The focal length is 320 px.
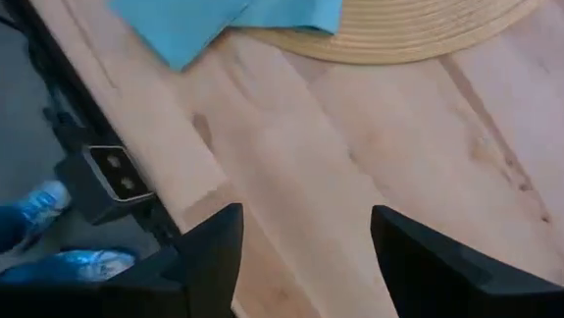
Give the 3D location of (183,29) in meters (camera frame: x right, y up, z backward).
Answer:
(-0.075, 0.098, -0.240)

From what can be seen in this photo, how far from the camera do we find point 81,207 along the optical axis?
0.190 metres

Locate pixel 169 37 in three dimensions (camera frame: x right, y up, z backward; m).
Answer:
(-0.086, 0.092, -0.240)

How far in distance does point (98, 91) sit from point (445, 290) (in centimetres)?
26.5

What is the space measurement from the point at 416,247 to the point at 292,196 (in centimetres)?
16.0

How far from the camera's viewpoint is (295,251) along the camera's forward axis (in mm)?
233

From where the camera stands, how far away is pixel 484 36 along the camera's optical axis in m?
0.227

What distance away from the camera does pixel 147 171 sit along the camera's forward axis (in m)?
0.242

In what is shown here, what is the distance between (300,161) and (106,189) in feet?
0.424

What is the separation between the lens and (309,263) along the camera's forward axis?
0.760ft

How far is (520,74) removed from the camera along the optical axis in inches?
8.84

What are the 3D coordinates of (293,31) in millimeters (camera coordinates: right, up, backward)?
(9, 94, -236)

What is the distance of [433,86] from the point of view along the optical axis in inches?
9.00

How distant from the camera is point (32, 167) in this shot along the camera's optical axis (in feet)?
3.088

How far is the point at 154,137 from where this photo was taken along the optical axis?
0.794 ft

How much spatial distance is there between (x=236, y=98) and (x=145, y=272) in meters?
0.191

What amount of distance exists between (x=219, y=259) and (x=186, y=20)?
219 millimetres

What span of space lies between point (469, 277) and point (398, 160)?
178 millimetres
